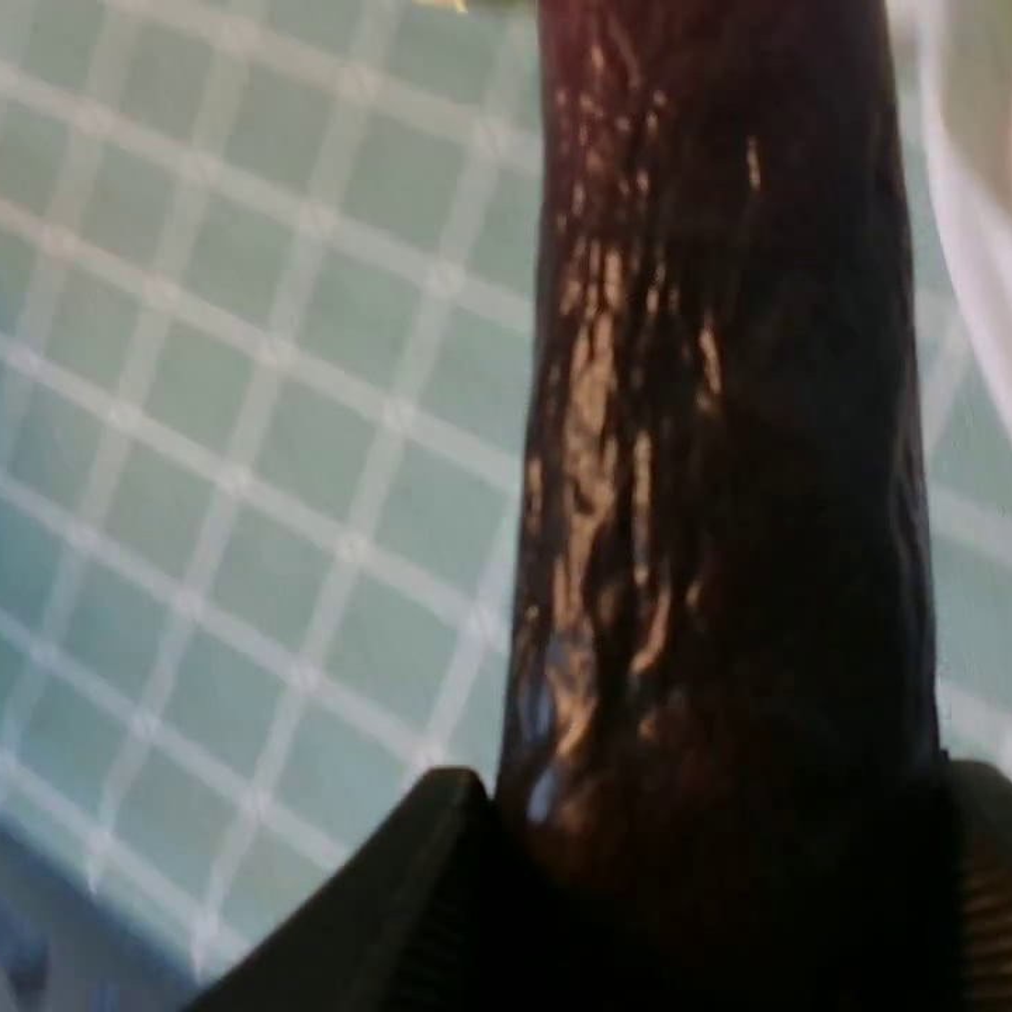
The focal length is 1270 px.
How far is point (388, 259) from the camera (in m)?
0.366
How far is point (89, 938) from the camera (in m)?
0.411
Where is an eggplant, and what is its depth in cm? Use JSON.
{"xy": [721, 796], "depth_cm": 8.7}
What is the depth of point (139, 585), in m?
0.401
